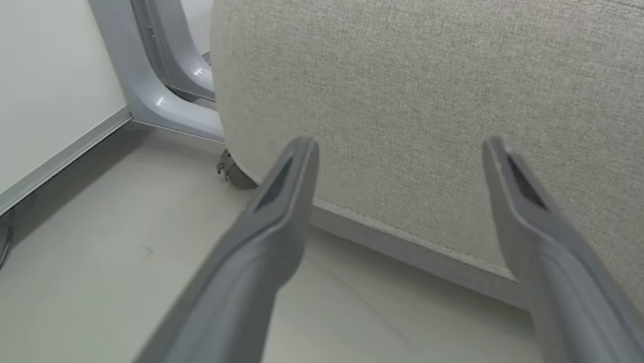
Determine the distance from pixel 476,62 to pixel 211,342. (Unit: centimeters) Tell me briefly.
=> 21.8 cm
Depth to pixel 35,306, please. (Unit: centimeters) Tell me briefly.
=> 50.1 cm, roughly.
Quick one: depth of pixel 48,129 in centimeters? Tell me briefly.
=> The depth is 51.5 cm.
For this photo, is pixel 360,343 or pixel 206,131 closer to the camera? Tell me briefly.
=> That's pixel 360,343.
Of pixel 211,342 and pixel 476,62, which is a longer way from the camera? Tell me briefly.
=> The more distant is pixel 476,62.
What is the distance between the camera and pixel 493,109 in centimeters? Tell me briefly.
=> The camera is 24.6 cm from pixel 493,109.
